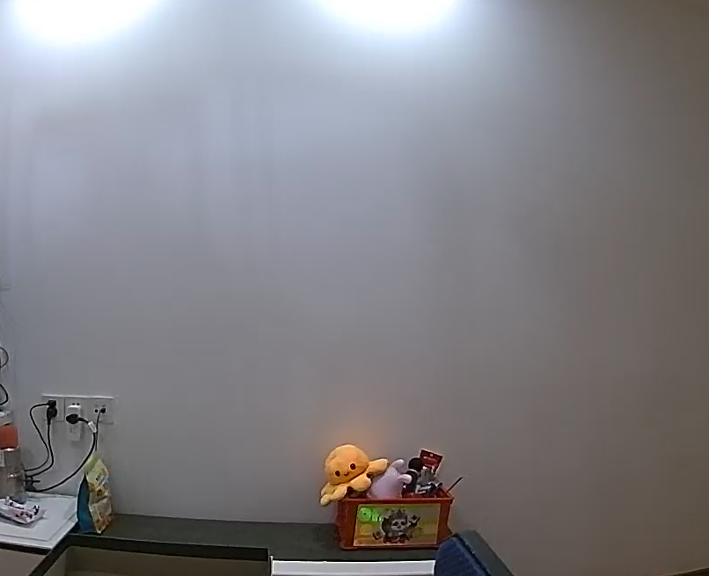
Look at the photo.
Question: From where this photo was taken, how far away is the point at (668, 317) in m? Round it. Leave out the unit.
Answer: 1.9

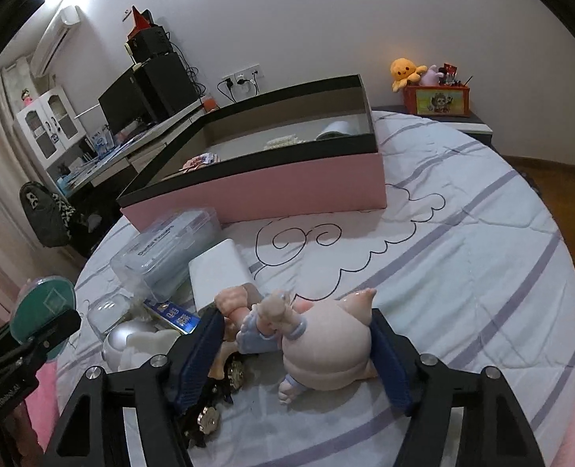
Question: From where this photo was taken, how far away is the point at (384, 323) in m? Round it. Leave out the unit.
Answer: 0.1

